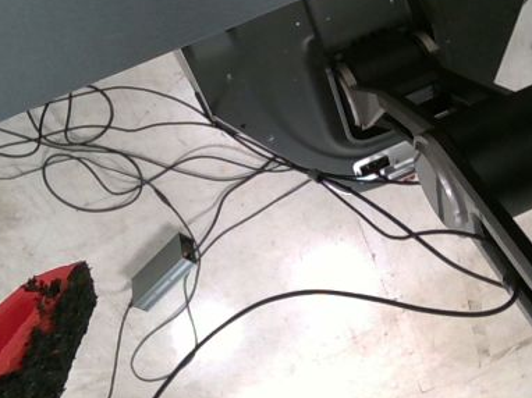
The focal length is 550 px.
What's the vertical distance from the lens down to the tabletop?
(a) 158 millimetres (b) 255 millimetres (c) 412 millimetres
(b) 255 millimetres
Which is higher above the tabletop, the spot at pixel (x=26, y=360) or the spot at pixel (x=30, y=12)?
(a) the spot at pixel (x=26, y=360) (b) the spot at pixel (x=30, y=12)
(a) the spot at pixel (x=26, y=360)
